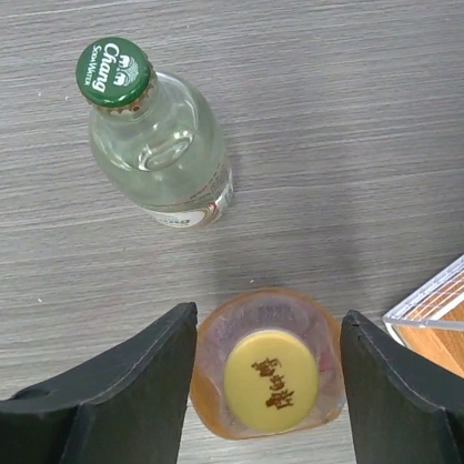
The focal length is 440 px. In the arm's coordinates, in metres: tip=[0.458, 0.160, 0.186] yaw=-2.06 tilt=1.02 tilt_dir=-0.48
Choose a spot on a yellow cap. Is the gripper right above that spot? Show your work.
Yellow cap: at (271, 369)
Going straight down, the gripper lands at: (267, 319)
Offset right in the picture ≈ 0.002 m
Offset up in the picture ≈ -0.016 m
Picture right, in the arm's axes = (cos(yaw), sin(yaw)) = (cos(-2.06), sin(-2.06)) = (-0.470, -0.883)
Picture up, in the arm's axes = (-sin(yaw), cos(yaw)) = (0.883, -0.470)
Move = offset right × picture right + offset up × picture up = 0.002 × (-0.470, -0.883) + (-0.016) × (0.883, -0.470) = (-0.015, 0.006) m
New position = tip + move = (0.458, 0.160) + (-0.015, 0.006) = (0.443, 0.166) m
Length of the move = √((-0.015)² + 0.006²) = 0.016 m
Lined up (within 0.02 m)? 0.016 < 0.02, so yes
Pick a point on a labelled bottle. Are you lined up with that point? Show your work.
Labelled bottle: at (158, 147)
Going straight down, the gripper lands at: (267, 319)
Offset right in the picture ≈ -0.050 m
Offset up in the picture ≈ 0.077 m
Picture right, in the arm's axes = (cos(yaw), sin(yaw)) = (cos(-2.06), sin(-2.06)) = (-0.470, -0.883)
Picture up, in the arm's axes = (-sin(yaw), cos(yaw)) = (0.883, -0.470)
Move = offset right × picture right + offset up × picture up = -0.050 × (-0.470, -0.883) + 0.077 × (0.883, -0.470) = (0.091, 0.008) m
New position = tip + move = (0.458, 0.160) + (0.091, 0.008) = (0.549, 0.168) m
Length of the move = √(0.091² + 0.008²) = 0.091 m
Lined up (within 0.02 m)? 0.091 ≥ 0.02, so no
